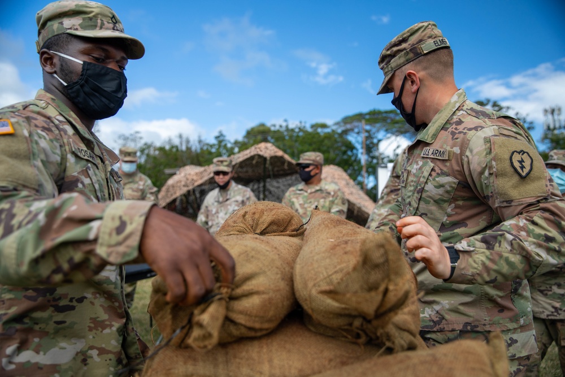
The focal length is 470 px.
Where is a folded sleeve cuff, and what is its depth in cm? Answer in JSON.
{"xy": [122, 230], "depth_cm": 82.2}
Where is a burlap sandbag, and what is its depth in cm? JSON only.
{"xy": [237, 300], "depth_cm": 89.4}
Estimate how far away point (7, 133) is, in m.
0.965
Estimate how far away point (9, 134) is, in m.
0.967
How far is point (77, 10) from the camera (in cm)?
125.3
